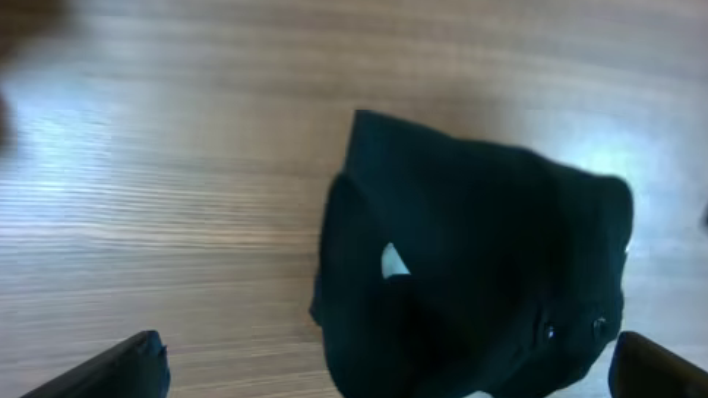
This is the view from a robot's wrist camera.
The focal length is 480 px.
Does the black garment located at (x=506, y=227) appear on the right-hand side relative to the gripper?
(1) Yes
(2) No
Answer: 1
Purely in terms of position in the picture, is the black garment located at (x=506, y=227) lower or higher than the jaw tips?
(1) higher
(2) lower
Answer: 1
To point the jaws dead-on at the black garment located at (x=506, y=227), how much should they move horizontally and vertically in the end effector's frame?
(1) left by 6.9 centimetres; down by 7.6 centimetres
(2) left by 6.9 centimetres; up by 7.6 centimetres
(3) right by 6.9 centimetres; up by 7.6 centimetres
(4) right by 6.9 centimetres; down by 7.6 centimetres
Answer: 4
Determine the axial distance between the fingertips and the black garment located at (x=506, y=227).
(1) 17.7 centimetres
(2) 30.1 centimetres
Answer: 1
